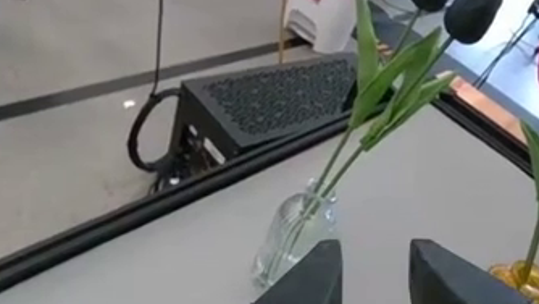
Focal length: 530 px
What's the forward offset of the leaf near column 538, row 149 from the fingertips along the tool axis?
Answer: 11.5 inches
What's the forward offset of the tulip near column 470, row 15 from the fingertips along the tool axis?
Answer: 11.6 inches
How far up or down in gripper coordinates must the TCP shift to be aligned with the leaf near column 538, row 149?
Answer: down: 2.3 inches
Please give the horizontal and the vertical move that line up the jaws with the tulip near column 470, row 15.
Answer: right: 3.5 inches; up: 1.6 inches
